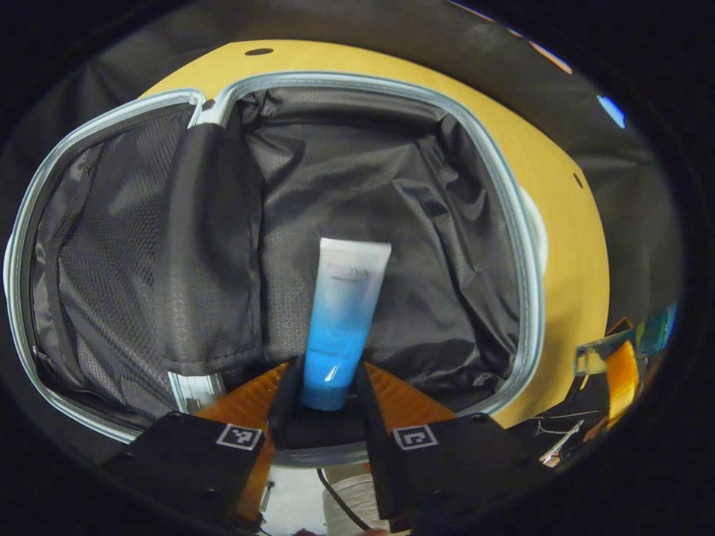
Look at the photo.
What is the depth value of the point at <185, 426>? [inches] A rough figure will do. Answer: 2 in from the camera.
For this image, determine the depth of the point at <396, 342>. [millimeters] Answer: I'd estimate 185 mm.
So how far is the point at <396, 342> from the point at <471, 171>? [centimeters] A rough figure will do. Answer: Somewhere around 19 cm.
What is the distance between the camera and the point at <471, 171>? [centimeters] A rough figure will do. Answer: Approximately 19 cm.
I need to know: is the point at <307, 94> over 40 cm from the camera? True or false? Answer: False.
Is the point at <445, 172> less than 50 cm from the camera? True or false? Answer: True.
